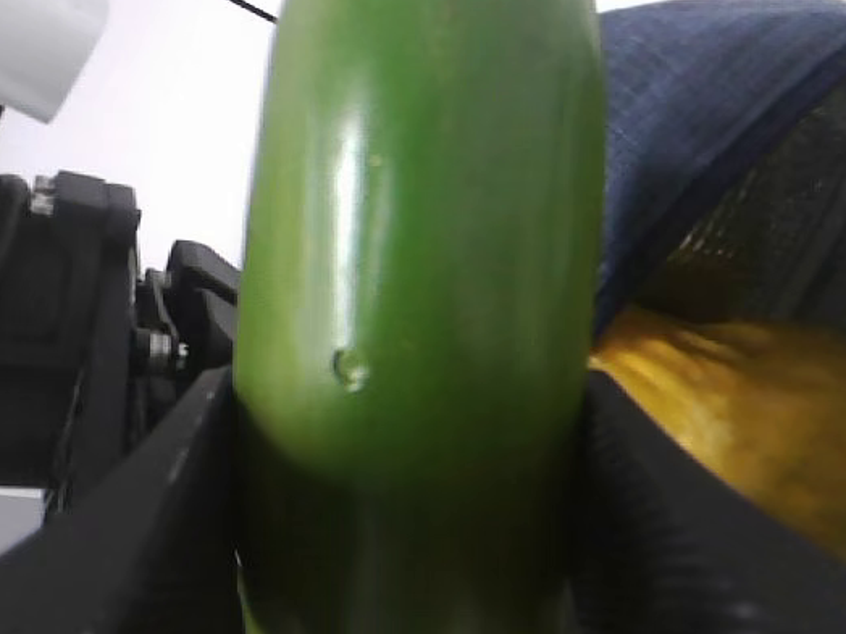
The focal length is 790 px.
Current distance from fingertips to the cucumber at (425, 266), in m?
0.044 meters
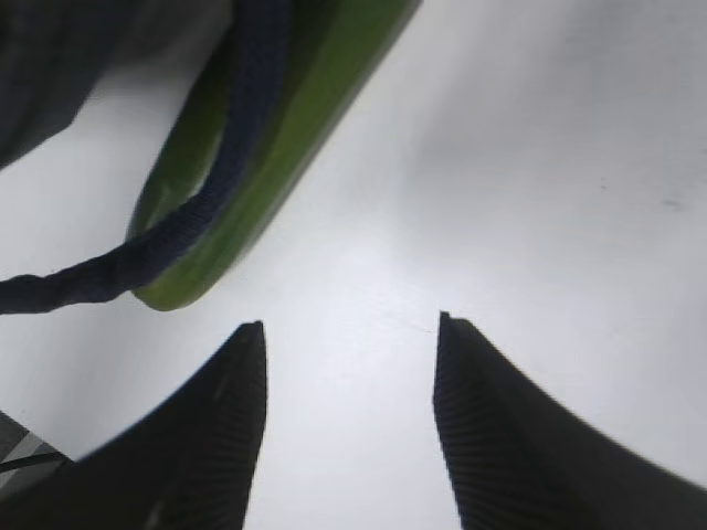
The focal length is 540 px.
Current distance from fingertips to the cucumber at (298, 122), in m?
0.089 meters
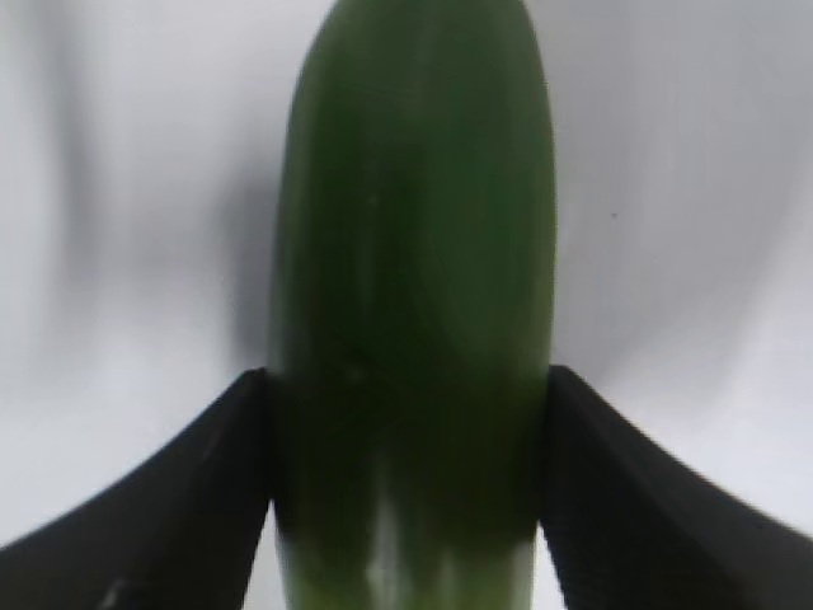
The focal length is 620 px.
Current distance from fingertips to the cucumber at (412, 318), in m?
0.038 meters
